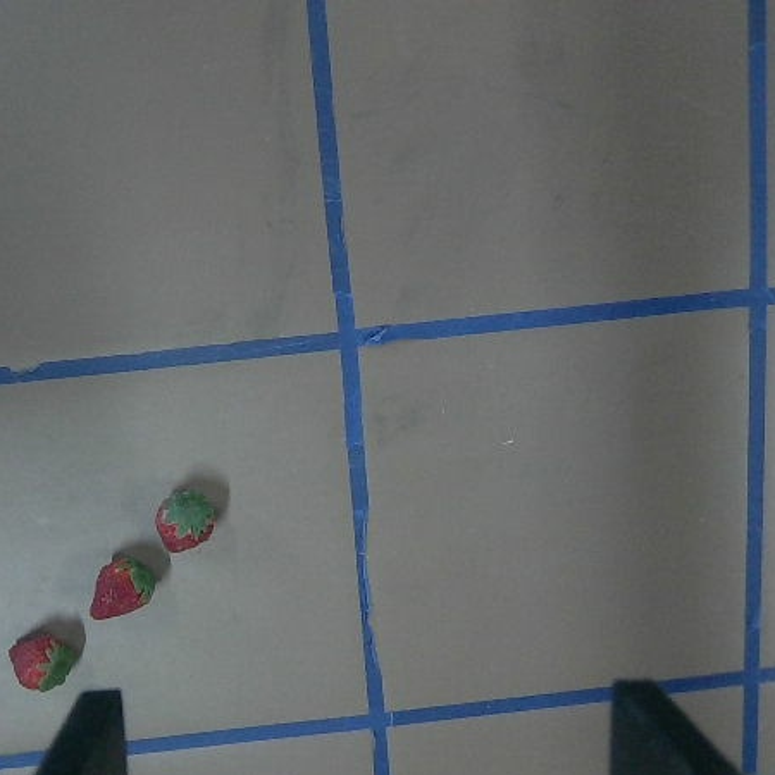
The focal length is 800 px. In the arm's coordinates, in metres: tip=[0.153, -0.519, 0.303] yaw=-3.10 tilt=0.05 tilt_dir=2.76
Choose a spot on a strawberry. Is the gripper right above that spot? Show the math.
Strawberry: pixel (183, 520)
Spot straight below the gripper: (306, 452)
Error right in the image ≈ -0.070 m
Error up in the image ≈ -0.034 m
Image right, in the arm's axes = (cos(yaw), sin(yaw)) = (cos(-3.10), sin(-3.10)) = (-0.999, -0.042)
Image up, in the arm's axes = (-sin(yaw), cos(yaw)) = (0.042, -0.999)
Move = error right × image right + error up × image up = -0.070 × (-0.999, -0.042) + (-0.034) × (0.042, -0.999) = (0.069, 0.037) m
New position = tip + move = (0.153, -0.519) + (0.069, 0.037) = (0.222, -0.482) m
Distance to move = √(0.069² + 0.037²) = 0.078 m
Lined up (within 0.02 m)? 0.078 ≥ 0.02, so no
